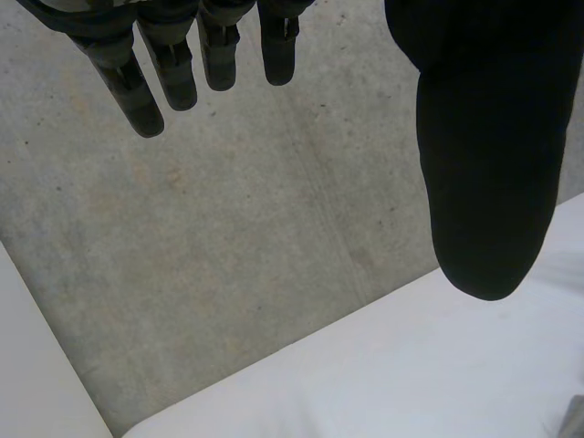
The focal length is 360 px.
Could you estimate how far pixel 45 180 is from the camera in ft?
2.084

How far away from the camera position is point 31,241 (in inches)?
25.17

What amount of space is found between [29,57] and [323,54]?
53.0cm

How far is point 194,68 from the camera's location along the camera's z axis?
66.9 cm

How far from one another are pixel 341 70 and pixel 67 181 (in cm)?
56.6

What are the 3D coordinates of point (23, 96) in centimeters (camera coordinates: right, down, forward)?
(-46.9, -21.9, 61.8)

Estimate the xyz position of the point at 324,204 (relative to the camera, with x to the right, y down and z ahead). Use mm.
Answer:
(65, -36, 743)

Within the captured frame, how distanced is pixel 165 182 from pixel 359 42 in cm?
48.2

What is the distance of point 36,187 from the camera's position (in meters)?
0.634

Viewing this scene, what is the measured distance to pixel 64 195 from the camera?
25.34 inches

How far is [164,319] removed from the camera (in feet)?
2.287

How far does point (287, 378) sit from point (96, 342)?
0.370 metres

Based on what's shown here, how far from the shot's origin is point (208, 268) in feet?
2.316

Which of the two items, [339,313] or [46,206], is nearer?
[46,206]

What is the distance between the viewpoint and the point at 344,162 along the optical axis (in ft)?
2.441

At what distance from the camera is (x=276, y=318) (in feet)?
2.432

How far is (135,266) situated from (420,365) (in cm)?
52.6

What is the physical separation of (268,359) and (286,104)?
51.5cm

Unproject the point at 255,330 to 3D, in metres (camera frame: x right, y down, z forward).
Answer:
(-0.076, 0.223, 0.734)
